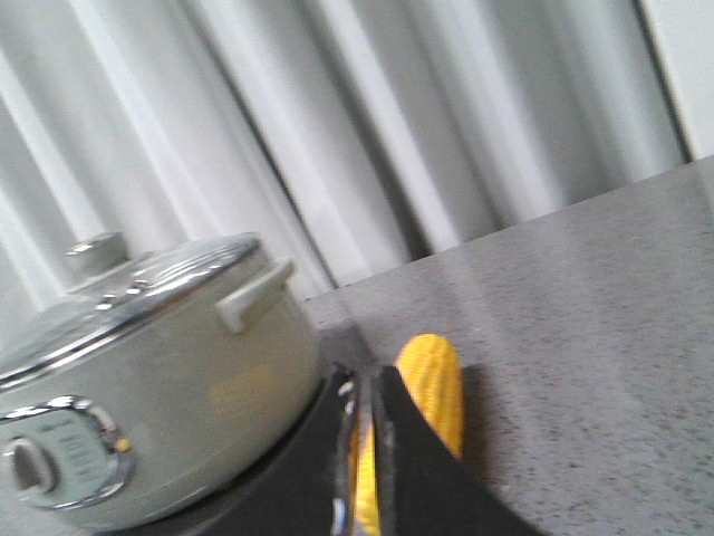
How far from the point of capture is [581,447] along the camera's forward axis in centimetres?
27.6

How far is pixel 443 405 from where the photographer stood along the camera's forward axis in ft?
0.988

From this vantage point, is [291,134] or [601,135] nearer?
[601,135]

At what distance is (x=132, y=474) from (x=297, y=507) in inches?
12.95

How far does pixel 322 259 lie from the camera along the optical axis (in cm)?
76.6

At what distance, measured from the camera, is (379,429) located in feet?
0.294

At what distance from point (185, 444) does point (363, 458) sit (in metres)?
0.141

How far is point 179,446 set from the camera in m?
0.353

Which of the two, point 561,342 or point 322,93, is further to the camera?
point 322,93

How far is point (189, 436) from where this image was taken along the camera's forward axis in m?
0.355

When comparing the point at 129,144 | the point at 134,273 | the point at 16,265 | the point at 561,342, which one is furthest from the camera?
the point at 16,265

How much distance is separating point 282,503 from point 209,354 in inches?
12.08

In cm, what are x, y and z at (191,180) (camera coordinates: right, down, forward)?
(-22.9, -10.2, 73.9)

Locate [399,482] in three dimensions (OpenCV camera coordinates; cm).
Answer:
(0.5, 3.1, 7.4)

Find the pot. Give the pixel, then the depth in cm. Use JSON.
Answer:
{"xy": [191, 370], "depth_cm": 35.5}

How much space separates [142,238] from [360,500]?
26.79 inches

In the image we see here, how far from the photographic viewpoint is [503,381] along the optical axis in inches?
14.29

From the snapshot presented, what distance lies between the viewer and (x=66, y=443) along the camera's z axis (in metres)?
0.340

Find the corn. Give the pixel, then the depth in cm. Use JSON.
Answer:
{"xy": [435, 385], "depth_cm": 31.4}
